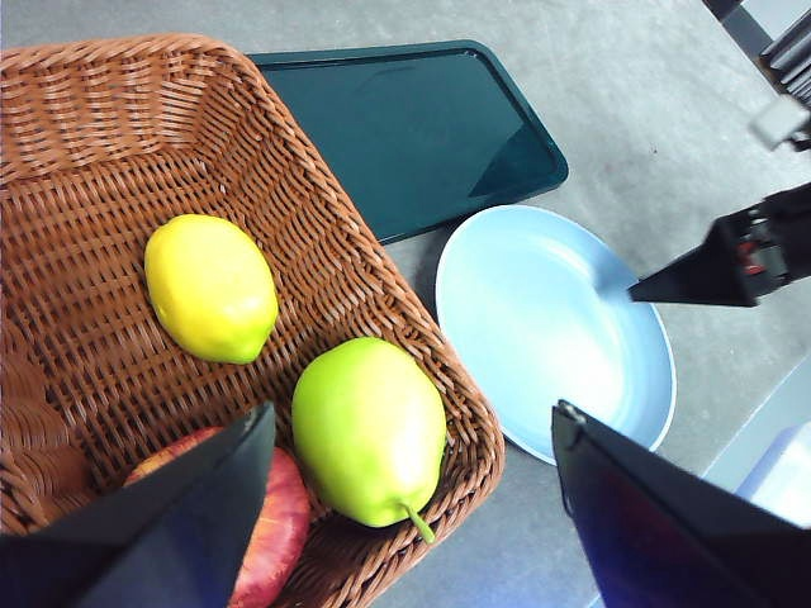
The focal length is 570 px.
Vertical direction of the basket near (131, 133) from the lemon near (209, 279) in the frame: up
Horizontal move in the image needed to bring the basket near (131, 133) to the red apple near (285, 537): right.
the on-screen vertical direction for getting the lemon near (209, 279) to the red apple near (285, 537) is down
